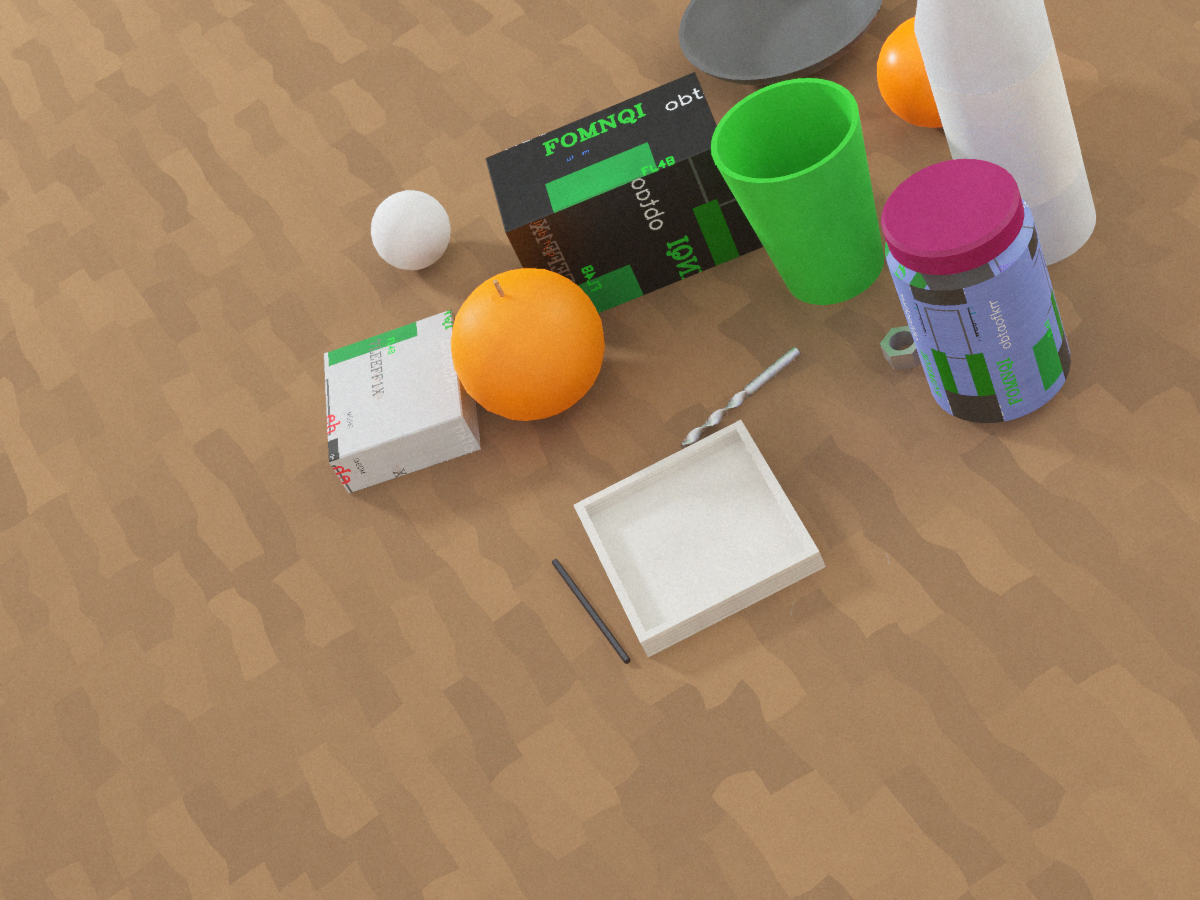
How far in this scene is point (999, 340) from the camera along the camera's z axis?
102.8 centimetres

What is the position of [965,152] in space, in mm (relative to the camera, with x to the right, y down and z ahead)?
(174, -142, 1091)

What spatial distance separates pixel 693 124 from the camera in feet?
3.857

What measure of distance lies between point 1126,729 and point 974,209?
0.236m

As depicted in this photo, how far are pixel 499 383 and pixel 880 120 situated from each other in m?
0.274

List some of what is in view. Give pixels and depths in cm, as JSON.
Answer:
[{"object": "bowl", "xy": [771, 36], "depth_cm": 132.2}, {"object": "box", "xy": [397, 404], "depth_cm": 118.4}]

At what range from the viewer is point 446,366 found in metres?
1.191

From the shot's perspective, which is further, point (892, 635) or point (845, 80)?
point (845, 80)

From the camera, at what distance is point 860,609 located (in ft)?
3.373

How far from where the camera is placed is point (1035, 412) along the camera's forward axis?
1.071 meters

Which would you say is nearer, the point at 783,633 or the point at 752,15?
the point at 783,633

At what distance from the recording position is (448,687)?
1.080m

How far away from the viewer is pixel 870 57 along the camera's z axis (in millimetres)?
1285

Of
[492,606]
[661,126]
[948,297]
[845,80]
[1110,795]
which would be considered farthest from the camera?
[845,80]

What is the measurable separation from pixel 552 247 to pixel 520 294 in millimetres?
54

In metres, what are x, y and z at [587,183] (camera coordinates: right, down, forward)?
(-0.006, -0.137, 1.173)

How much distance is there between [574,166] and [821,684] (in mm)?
327

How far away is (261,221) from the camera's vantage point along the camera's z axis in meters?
1.376
